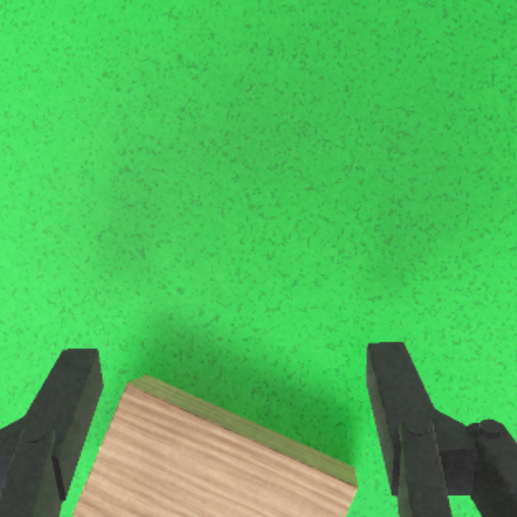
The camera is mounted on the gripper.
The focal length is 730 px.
Centering the claw on the block near (217, 493) means moving it zero centimetres left and three centimetres down.
The approach depth from the fingertips to point (128, 149) is about six centimetres.
Relative to my fingers, point (128, 149) is on my left.
